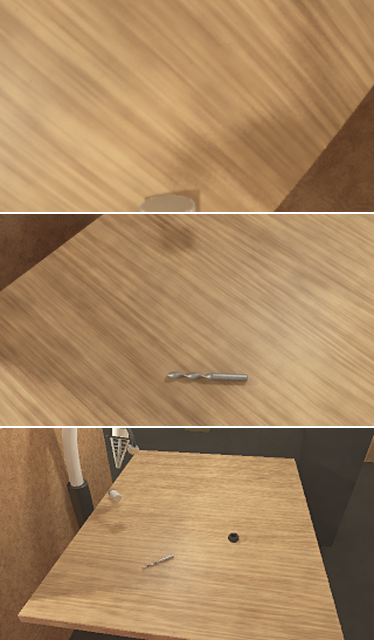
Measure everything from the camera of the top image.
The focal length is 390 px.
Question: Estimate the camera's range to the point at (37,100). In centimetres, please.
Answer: It's 21.5 centimetres away.

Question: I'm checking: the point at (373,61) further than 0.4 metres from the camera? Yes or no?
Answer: no

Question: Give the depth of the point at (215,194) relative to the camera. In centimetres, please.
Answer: Estimated at 25.5 centimetres.

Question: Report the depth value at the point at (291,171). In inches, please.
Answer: Somewhere near 10.6 inches.

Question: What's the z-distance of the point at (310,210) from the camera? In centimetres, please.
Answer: It's 50.6 centimetres away.

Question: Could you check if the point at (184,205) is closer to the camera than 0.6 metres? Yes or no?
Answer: yes

